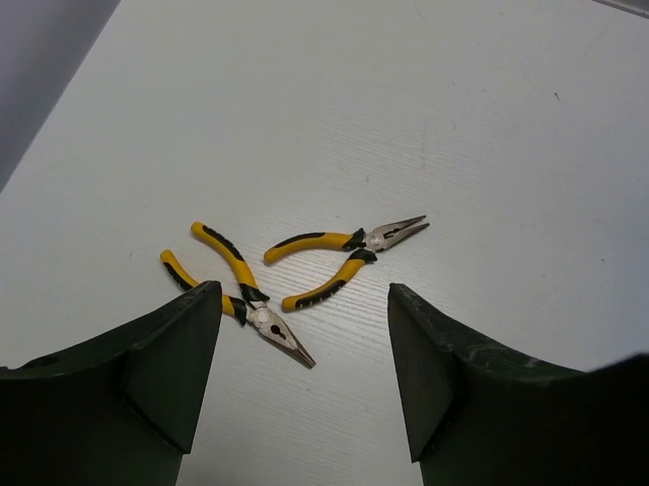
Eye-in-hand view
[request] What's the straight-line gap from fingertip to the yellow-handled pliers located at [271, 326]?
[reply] 20.4 cm.
